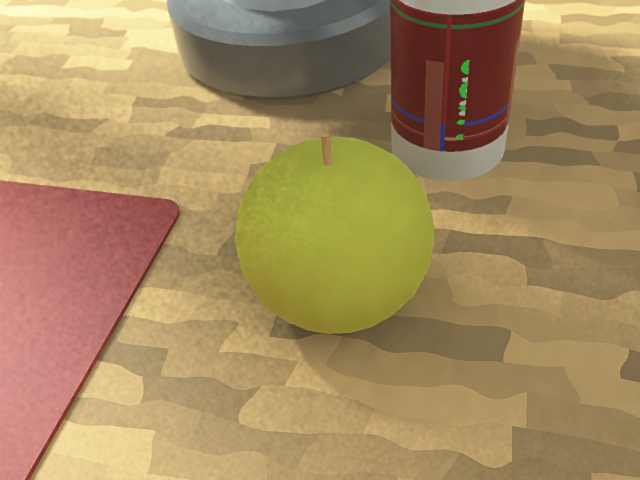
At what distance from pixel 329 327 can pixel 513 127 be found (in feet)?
0.49

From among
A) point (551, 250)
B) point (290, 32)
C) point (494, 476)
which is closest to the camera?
point (494, 476)

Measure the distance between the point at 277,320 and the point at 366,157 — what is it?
6.8 centimetres

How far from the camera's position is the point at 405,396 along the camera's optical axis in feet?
0.69

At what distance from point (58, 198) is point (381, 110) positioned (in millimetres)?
150

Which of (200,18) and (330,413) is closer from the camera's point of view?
(330,413)

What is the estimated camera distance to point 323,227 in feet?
0.62

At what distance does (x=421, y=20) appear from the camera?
23.6cm

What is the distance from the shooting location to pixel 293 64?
0.32 m

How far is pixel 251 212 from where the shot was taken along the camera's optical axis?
0.20 meters

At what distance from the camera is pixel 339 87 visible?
33.3 centimetres

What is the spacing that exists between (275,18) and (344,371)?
0.590 feet

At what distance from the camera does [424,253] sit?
0.673 ft

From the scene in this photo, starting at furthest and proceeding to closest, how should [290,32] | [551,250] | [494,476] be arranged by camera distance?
[290,32] → [551,250] → [494,476]

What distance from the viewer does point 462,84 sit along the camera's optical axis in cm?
24.8

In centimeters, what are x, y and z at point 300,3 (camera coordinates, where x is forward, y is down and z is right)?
(32.3, -11.2, -0.9)

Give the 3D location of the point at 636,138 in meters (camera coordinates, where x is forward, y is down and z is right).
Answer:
(0.290, -0.043, 0.135)

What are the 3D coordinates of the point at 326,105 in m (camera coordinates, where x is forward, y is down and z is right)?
(0.327, -0.064, 0.003)

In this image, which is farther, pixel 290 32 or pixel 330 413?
pixel 290 32

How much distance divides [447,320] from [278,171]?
0.08 m

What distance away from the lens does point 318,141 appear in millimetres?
212

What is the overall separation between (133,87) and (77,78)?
3.6 centimetres
